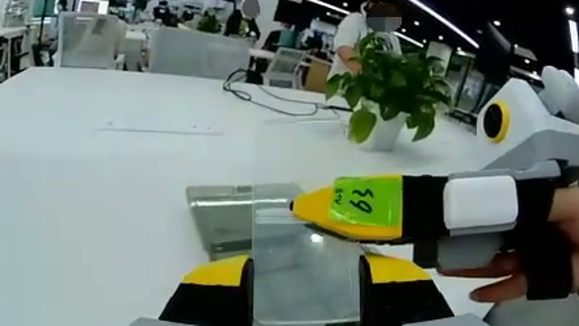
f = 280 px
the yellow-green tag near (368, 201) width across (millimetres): 19
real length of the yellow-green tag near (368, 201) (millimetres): 29
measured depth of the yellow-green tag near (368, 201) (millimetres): 109
